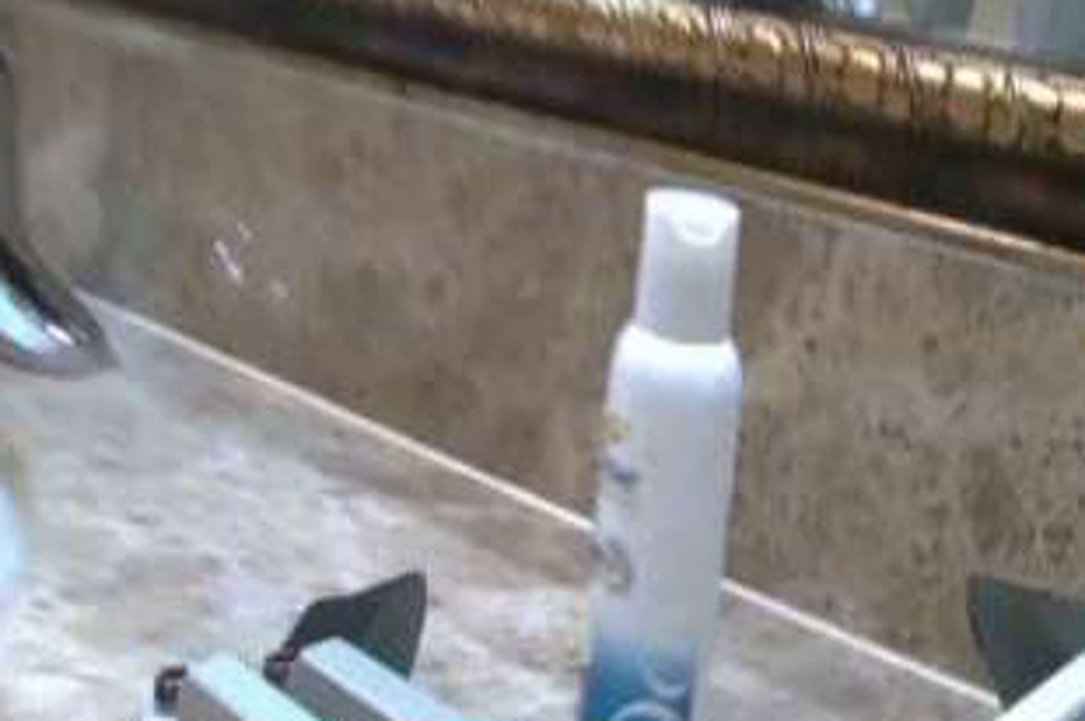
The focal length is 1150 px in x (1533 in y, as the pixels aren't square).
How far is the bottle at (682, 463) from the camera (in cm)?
32.0
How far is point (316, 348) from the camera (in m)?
0.578
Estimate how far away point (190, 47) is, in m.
0.609
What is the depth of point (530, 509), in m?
0.511
